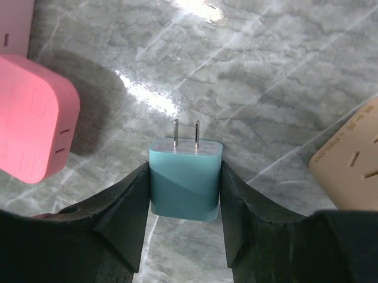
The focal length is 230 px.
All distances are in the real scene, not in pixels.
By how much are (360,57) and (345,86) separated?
0.016 m

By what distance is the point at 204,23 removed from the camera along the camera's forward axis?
0.130 m

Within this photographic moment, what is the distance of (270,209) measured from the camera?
0.077 metres

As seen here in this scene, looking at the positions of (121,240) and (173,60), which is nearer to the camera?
(121,240)

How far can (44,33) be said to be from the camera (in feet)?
0.482

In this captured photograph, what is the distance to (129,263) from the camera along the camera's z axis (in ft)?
0.313

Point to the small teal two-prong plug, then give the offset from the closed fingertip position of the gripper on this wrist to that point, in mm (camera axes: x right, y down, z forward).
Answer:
[186, 184], offset (1, 6, -20)

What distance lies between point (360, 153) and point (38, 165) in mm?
165

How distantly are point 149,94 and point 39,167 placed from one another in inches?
2.99

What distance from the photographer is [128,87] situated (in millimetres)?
149

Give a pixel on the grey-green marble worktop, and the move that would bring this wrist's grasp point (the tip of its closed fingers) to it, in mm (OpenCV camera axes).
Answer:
[265, 76], offset (47, -55, -16)

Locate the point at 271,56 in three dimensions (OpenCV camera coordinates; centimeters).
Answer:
(4.4, -4.7, 13.0)

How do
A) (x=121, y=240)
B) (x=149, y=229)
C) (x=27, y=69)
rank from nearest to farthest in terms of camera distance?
1. (x=121, y=240)
2. (x=27, y=69)
3. (x=149, y=229)

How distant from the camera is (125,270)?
0.304 feet

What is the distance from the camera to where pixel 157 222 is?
17.7cm

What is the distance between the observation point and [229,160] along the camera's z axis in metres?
0.152

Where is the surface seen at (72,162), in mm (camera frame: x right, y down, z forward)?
(-90, 17, 174)

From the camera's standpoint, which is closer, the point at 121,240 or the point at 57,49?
the point at 121,240

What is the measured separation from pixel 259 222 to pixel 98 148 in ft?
0.457
